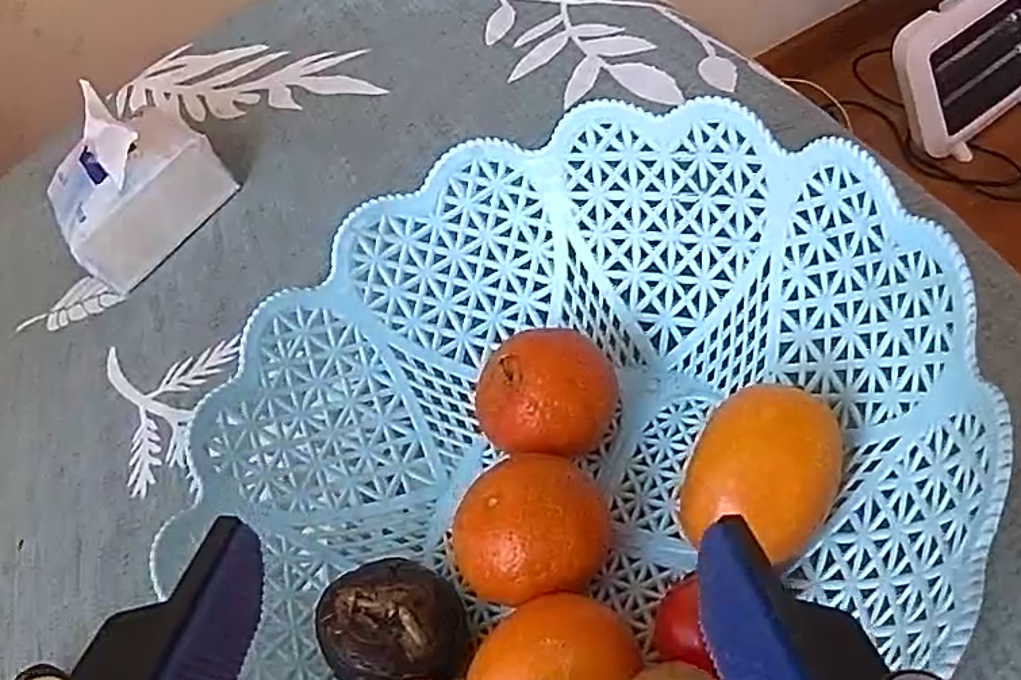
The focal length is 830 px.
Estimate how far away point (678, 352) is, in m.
0.237
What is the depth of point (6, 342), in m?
0.475
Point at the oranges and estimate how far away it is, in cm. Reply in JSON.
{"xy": [530, 529], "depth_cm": 19.2}
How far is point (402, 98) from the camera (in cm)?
42.8
